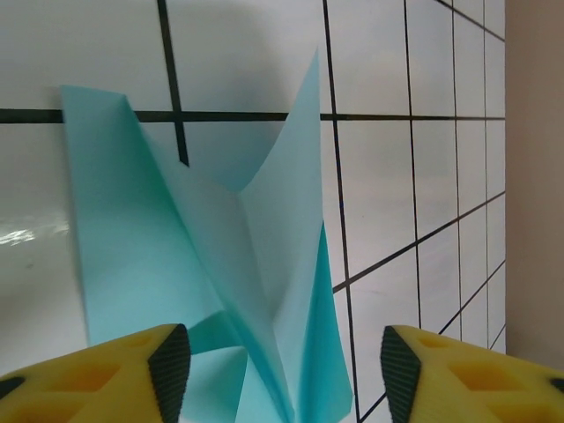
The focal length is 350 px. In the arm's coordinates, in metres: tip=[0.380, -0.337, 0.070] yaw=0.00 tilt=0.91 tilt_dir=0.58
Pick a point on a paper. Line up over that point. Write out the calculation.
Paper: at (179, 248)
Going straight down, the gripper lands at: (174, 301)
Offset right in the picture ≈ 0.002 m
Offset up in the picture ≈ 0.020 m
Picture right, in the arm's axes = (cos(yaw), sin(yaw)) = (cos(0.00), sin(0.00)) = (1.000, 0.000)
Picture up, in the arm's axes = (-sin(yaw), cos(yaw)) = (0.000, 1.000)
Move = offset right × picture right + offset up × picture up = 0.002 × (1.000, 0.000) + 0.020 × (0.000, 1.000) = (0.002, 0.020) m
Goal = tip + move = (0.380, -0.337) + (0.002, 0.020) = (0.382, -0.317) m
Length of the move = √(0.002² + 0.020²) = 0.02010 m
Lined up already (within 0.02 m)? 0.02010 ≥ 0.02, so no
